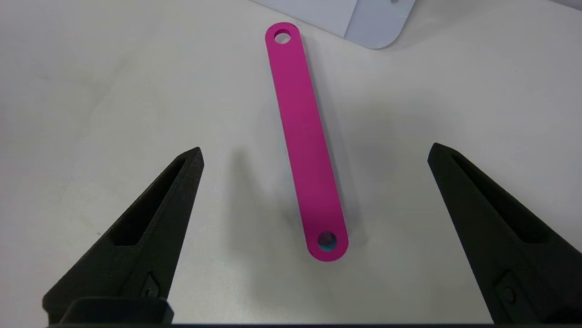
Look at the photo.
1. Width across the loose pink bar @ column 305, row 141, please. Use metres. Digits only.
0.020
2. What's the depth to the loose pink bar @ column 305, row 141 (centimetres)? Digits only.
15.1
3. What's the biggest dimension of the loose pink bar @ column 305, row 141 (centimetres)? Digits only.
13.0
